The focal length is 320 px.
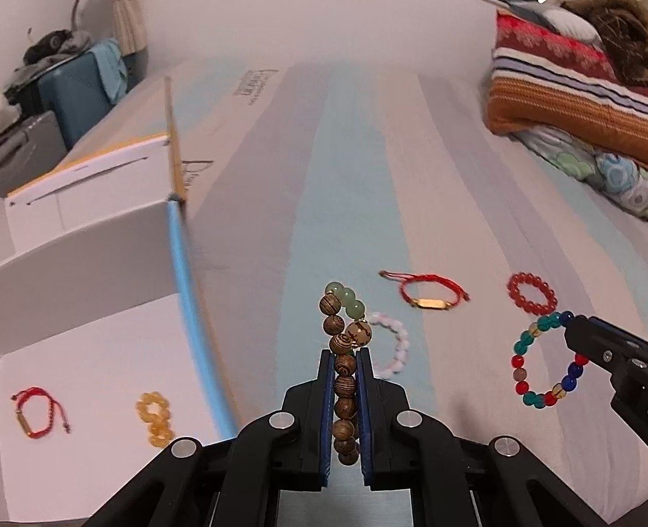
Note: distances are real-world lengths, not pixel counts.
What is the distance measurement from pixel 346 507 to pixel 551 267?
0.439 meters

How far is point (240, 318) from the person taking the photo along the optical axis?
0.313 m

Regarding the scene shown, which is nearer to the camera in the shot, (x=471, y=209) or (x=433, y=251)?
(x=433, y=251)

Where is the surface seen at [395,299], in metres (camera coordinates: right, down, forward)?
(0.078, 0.039, 0.337)

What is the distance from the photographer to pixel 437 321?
0.319 m

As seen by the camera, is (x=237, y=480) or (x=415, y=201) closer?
(x=237, y=480)

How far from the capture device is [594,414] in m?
0.235

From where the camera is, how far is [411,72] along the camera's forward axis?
0.983 meters

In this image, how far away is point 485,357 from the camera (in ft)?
0.953

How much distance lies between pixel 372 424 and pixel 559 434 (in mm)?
313

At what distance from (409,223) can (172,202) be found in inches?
12.44

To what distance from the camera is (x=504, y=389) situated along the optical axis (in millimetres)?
265

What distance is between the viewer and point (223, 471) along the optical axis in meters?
0.059

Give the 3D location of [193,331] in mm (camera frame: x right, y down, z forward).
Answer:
(-78, 39, 172)

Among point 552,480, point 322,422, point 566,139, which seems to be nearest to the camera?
point 552,480

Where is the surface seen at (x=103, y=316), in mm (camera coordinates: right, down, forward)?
(-256, 56, 295)

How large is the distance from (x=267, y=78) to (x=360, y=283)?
2.746 ft

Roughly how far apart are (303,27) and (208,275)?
1038 millimetres

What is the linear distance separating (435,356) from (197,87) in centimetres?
100.3

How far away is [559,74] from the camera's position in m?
0.583

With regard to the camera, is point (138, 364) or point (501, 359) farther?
point (501, 359)

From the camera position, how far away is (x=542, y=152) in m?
0.720

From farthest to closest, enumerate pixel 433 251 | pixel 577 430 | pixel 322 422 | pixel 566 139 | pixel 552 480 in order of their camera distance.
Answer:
pixel 566 139 > pixel 433 251 > pixel 577 430 > pixel 322 422 > pixel 552 480
